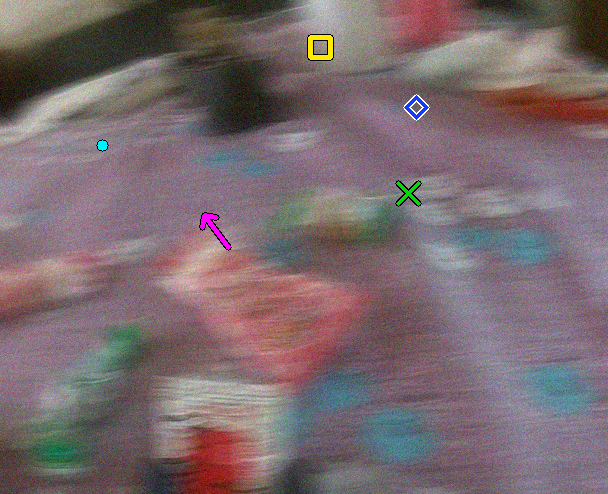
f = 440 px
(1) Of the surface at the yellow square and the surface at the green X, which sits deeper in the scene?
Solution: the surface at the yellow square
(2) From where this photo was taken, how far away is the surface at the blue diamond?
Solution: 295 mm
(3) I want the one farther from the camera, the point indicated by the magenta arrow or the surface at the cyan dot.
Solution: the surface at the cyan dot
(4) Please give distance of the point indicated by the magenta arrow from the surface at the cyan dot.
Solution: 205 mm
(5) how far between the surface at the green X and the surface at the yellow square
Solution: 253 mm
